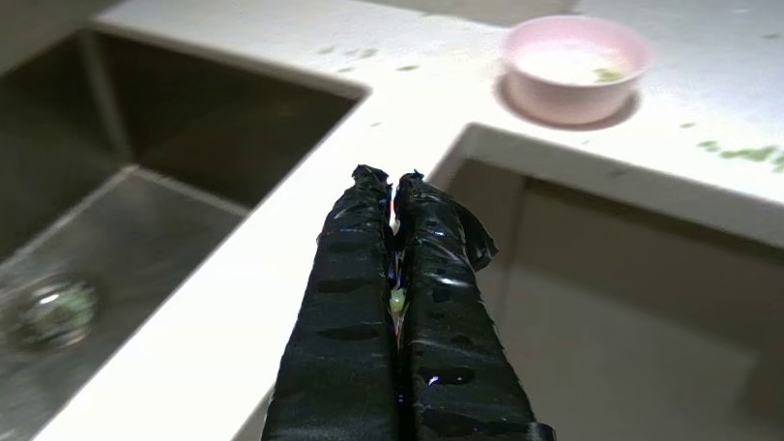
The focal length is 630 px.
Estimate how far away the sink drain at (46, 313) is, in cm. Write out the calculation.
Physical size ≈ 9.4 cm
Opposite edges: (15, 313), (97, 313)
Apparent size = 97 - 15 = 82 px
Depth = focal length * physical size / apparent size = 630 * 9.4 / 82 = 72.2 cm
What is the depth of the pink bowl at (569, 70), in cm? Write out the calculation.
Physical size ≈ 11.8 cm
Opposite edges: (507, 70), (645, 70)
Apparent size = 645 - 507 = 138 px
Depth = focal length * physical size / apparent size = 630 * 11.8 / 138 = 53.9 cm
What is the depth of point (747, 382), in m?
0.60
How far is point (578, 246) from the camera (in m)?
0.59
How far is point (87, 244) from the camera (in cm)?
78.2
